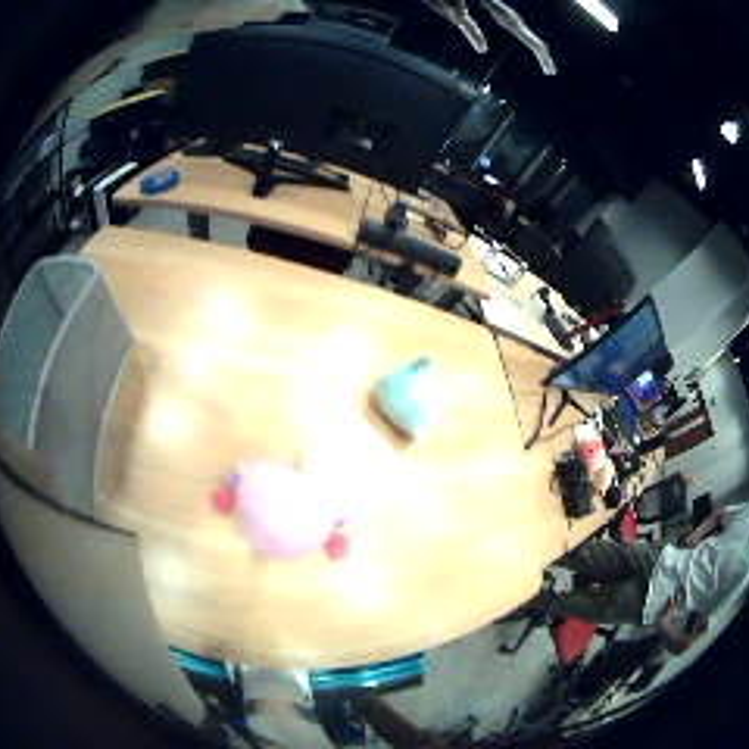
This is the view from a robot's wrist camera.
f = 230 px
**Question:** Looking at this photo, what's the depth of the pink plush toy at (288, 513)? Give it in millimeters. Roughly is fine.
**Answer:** 208

